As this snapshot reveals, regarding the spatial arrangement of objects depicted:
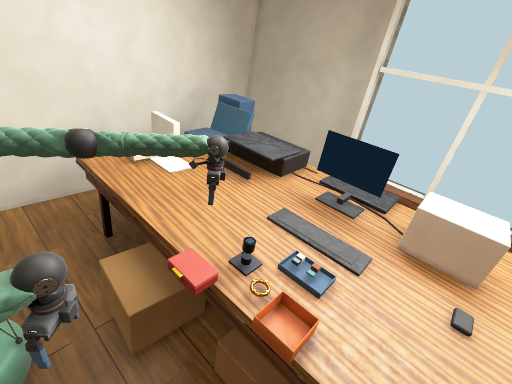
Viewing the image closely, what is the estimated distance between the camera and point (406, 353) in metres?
1.02

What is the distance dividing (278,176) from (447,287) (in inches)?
53.31

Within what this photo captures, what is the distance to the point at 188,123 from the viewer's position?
3584 millimetres

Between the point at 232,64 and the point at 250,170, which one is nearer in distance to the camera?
the point at 250,170

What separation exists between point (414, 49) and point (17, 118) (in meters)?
3.63

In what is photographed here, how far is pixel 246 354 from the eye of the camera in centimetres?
140.4

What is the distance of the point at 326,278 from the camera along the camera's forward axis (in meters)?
1.29

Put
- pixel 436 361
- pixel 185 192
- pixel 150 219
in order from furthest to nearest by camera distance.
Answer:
1. pixel 185 192
2. pixel 150 219
3. pixel 436 361

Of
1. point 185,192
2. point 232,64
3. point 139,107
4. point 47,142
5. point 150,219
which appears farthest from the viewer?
point 232,64

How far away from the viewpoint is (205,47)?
10.787ft

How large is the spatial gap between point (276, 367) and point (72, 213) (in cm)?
247.5

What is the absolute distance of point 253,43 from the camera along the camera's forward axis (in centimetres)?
380.9

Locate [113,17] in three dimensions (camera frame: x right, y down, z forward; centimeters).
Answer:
(-131.9, -161.5, 246.4)

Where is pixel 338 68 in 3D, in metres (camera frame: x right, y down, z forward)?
(0.966, -1.447, 3.119)

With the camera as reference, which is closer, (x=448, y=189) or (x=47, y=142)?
(x=47, y=142)

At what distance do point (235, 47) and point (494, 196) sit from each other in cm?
338.6

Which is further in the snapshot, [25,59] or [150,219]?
[25,59]

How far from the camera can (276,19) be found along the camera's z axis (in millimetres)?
3477

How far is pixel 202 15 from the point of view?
3085mm

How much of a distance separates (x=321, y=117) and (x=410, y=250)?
7.412ft

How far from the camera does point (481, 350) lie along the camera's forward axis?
108.9cm

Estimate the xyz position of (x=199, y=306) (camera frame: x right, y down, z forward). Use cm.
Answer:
(-38.5, 77.9, 181.3)

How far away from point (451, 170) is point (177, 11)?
325.7cm
